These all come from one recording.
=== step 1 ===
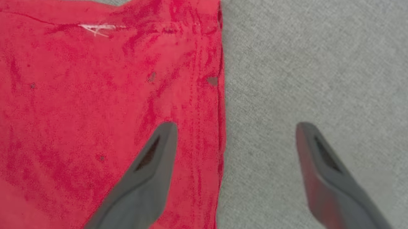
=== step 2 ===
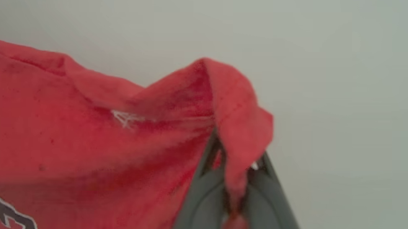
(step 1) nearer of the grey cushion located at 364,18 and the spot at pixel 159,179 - the spot at pixel 159,179
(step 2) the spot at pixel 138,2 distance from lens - 28 centimetres
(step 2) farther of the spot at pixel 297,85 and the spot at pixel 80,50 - the spot at pixel 80,50
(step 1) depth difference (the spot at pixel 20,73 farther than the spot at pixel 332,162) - 11 centimetres
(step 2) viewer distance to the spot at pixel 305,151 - 29 centimetres
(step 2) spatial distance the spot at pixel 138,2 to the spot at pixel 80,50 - 8 centimetres
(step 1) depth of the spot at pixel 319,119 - 21 centimetres
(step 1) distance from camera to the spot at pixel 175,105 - 20 centimetres
